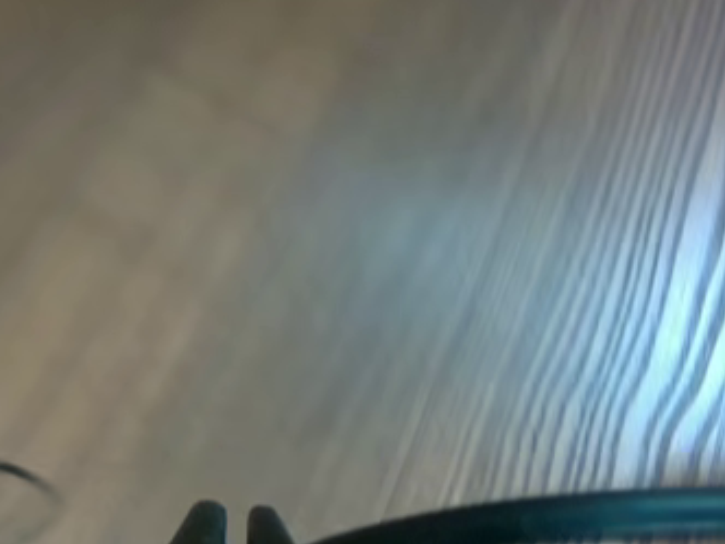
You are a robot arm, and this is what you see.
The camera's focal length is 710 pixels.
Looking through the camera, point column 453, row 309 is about 40.0cm away.
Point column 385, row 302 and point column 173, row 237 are 12.1cm apart.
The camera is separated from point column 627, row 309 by 42.3cm.
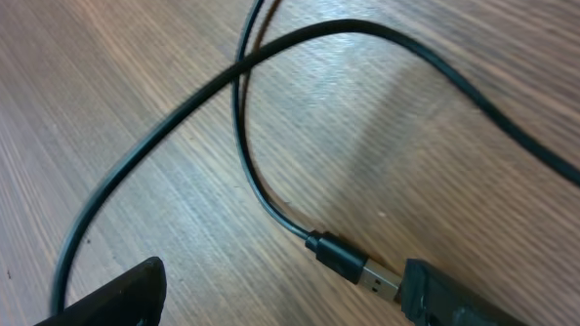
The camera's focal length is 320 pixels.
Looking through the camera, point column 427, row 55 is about 10.2cm away.
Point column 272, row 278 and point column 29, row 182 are 21.3cm apart.
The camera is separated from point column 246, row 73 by 13.8cm.
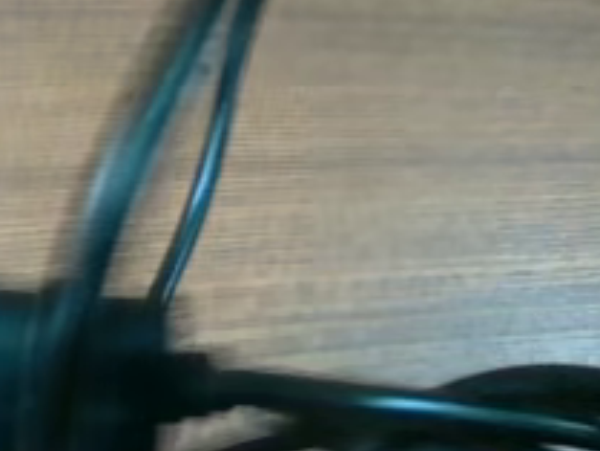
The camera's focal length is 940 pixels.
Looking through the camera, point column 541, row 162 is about 39.1cm away.
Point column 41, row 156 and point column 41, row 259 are 3.6cm apart.
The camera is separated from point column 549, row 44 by 40.6cm.
